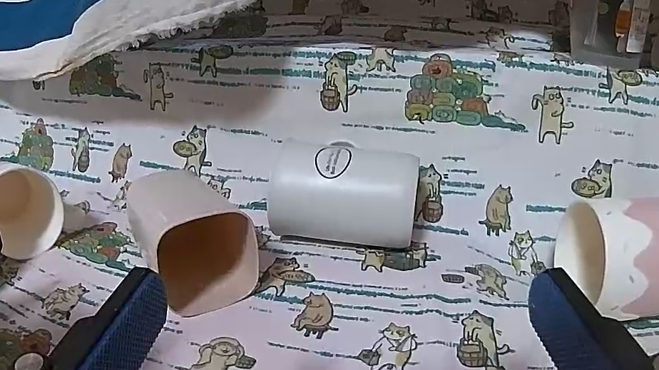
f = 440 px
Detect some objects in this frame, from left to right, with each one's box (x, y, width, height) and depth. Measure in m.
beige square cup: [126, 170, 133, 147], 0.307 m
white cylindrical container: [267, 140, 152, 109], 0.319 m

